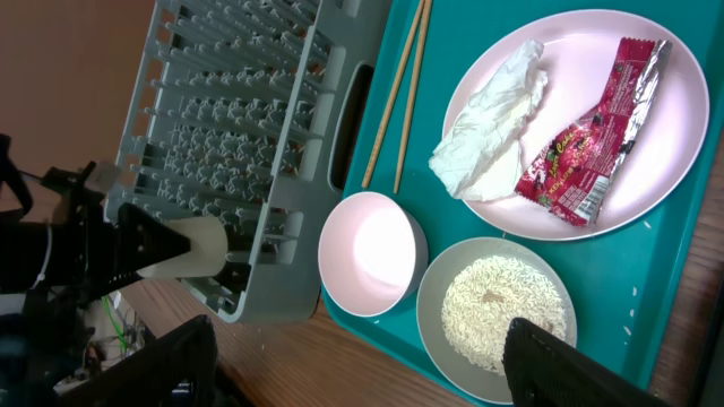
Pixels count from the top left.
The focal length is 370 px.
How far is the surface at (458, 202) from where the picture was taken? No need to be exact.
About 35 centimetres.
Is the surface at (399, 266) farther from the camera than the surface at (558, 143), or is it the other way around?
The farther one is the surface at (399, 266).
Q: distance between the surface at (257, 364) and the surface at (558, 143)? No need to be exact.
Close to 46 centimetres.
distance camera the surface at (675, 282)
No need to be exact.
Close to 24 centimetres.
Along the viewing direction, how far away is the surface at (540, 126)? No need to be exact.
It's 31 centimetres away.
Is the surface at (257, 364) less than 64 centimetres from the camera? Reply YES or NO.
YES
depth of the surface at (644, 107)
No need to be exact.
25 centimetres from the camera.
